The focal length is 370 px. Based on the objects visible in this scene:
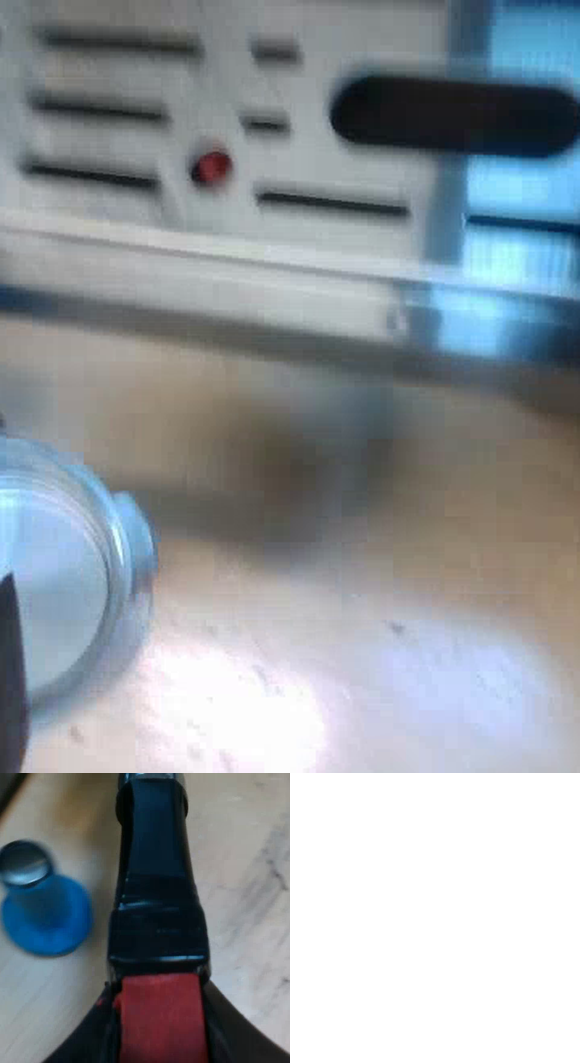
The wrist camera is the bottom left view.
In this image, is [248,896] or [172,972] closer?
[172,972]

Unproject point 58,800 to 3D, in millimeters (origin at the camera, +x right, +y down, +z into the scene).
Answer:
(-57, -78, 247)

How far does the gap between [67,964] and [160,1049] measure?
139 millimetres

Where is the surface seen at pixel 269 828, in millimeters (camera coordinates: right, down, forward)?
(86, -62, 256)

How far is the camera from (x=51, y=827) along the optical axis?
24.0 centimetres

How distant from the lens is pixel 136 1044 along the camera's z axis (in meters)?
0.082

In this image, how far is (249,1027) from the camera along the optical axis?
0.281ft

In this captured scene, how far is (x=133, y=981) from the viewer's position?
8.8 cm

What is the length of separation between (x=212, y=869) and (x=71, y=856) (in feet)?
0.300

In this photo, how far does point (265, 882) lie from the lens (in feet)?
0.795

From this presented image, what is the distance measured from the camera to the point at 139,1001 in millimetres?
86

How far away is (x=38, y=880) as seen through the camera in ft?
0.505

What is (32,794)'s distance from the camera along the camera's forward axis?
24.6cm

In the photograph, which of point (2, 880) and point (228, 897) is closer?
point (2, 880)

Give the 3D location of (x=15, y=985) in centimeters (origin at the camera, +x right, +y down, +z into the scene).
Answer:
(-7.2, 3.8, 20.4)

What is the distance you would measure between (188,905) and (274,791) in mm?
207

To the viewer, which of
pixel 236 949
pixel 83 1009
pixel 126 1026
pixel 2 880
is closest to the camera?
pixel 126 1026

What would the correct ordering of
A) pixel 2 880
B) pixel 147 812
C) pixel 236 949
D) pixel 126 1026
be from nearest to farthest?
1. pixel 126 1026
2. pixel 147 812
3. pixel 2 880
4. pixel 236 949

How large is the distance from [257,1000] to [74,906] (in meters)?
0.120

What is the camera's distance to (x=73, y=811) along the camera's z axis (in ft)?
0.805

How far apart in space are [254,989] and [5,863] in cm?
15.3

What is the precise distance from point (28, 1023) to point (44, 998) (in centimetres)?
1.5

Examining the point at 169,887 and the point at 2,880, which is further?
the point at 2,880
